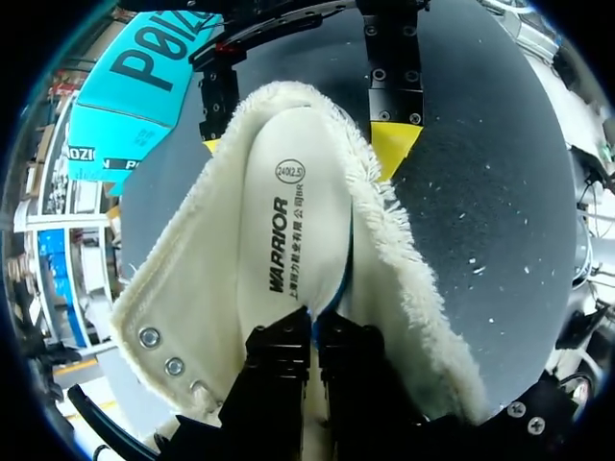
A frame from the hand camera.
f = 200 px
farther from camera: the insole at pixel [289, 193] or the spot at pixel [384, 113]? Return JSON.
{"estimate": "insole at pixel [289, 193]"}
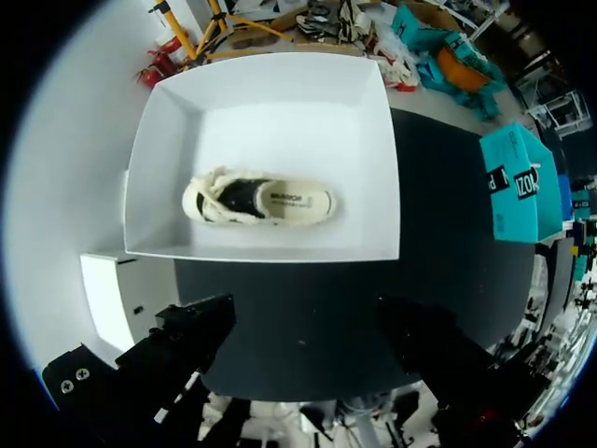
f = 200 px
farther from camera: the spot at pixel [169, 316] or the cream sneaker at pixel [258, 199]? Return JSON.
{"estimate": "cream sneaker at pixel [258, 199]"}
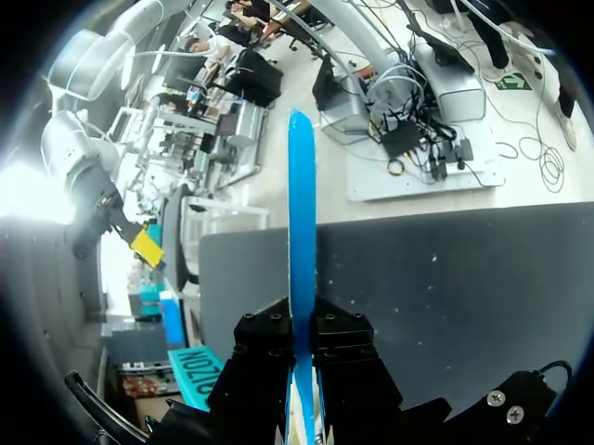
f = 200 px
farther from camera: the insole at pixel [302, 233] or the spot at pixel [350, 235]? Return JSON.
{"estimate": "spot at pixel [350, 235]"}
